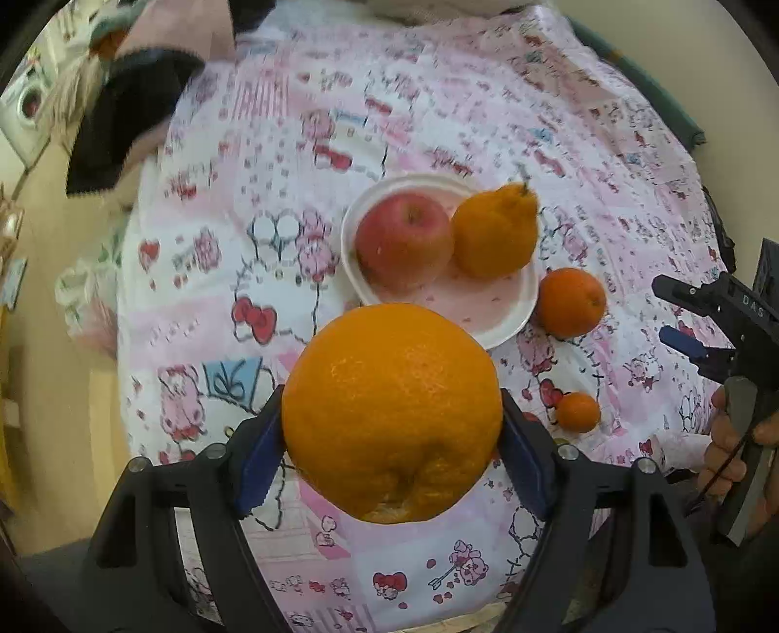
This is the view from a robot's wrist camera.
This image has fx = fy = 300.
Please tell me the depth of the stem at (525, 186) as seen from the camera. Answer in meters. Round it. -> 0.22 m.
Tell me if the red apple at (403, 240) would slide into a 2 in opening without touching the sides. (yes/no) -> No.
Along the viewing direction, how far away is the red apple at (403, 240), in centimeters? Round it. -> 22 cm.
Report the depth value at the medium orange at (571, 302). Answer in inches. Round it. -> 10 in.
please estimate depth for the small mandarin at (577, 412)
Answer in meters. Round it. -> 0.23 m.
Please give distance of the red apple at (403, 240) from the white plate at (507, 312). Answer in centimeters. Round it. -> 13 cm.
